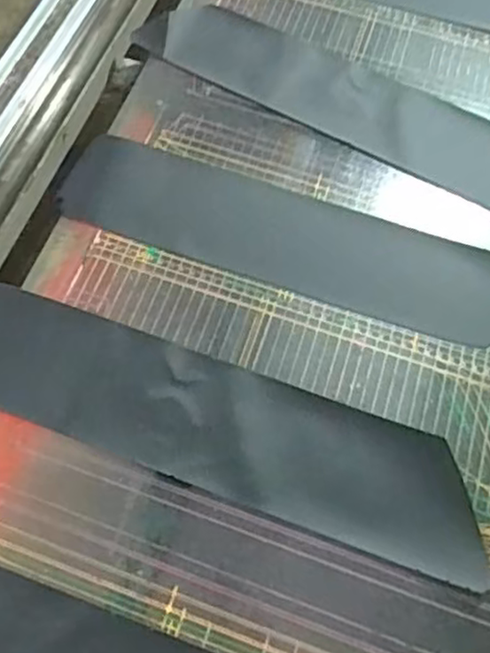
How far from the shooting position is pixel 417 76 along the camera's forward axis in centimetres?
68.6

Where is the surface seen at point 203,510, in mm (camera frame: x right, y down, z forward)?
(-31, 136, 503)

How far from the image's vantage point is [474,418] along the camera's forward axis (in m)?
0.554

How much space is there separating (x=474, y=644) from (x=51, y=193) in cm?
48.4

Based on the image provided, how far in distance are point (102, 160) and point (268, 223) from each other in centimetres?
16.3

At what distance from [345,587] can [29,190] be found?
0.421 meters

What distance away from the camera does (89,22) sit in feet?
2.169

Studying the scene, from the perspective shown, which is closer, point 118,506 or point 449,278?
point 118,506

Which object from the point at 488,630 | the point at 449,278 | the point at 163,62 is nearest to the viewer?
the point at 488,630

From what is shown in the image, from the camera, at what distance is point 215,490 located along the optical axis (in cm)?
50.9

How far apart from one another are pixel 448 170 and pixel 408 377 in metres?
0.210

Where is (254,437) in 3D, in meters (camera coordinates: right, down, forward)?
(0.006, 0.085, 0.528)

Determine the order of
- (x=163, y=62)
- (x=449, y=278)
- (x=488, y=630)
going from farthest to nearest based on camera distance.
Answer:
(x=163, y=62), (x=449, y=278), (x=488, y=630)

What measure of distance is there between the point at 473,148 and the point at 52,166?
0.394 m

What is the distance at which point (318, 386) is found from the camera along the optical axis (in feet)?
1.808

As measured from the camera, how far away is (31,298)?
1.830 ft

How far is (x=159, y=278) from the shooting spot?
0.580 metres

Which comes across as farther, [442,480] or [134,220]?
[134,220]

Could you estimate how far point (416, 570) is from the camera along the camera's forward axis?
496mm

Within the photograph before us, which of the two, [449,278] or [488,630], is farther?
[449,278]

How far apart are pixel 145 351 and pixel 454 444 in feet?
0.814

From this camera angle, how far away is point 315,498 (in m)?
0.510

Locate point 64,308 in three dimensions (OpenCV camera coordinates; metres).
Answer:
(-0.151, -0.015, 0.559)
